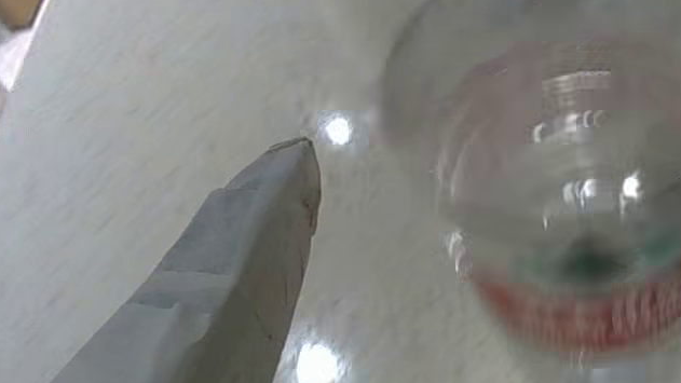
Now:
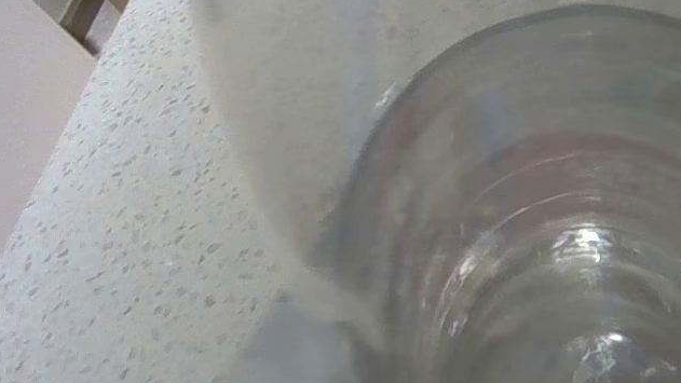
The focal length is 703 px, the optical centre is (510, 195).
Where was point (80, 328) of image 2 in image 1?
[41, 269]
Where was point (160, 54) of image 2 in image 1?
[88, 26]
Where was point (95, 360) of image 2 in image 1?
[61, 294]
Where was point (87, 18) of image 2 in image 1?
out of view
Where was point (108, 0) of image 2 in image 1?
out of view
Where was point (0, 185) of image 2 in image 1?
out of view
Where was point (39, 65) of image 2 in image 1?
out of view
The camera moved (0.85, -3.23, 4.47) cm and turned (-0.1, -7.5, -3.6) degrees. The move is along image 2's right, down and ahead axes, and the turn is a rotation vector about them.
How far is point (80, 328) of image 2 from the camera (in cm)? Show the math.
Match in image 1: (41, 269)
Lens distortion: small
Corrected for the turn = (41, 269) rotated by (0.1, 7.5, 3.6) degrees = (161, 238)
Shift in y = 238 − 328 = -90 px
Pixels from centre = 238 − 195 = 43 px
Depth = (focal length × move down − pixels from centre × move ahead) ÷ shift = (703 × (-3.23) − 43 × 4.47) ÷ (-90) = (-2270.69 − 192.21) ÷ (-90) = -2462.9 ÷ (-90) = 27.4 cm
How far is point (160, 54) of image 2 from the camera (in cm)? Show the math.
Match in image 1: (88, 26)
Lens distortion: small
Corrected for the turn = (88, 26) rotated by (0.1, 7.5, 3.6) degrees = (215, 14)
Shift in x = 215 − 160 = 55 px
Pixels from centre = 215 − 510 = -295 px
Depth = (focal length × move right − pixels from centre × move ahead) ÷ shift = (703 × 0.85 − (-295) × 4.47) ÷ 55 = (597.55 − (-1318.65)) ÷ 55 = 1916.2 ÷ 55 = 34.8 cm
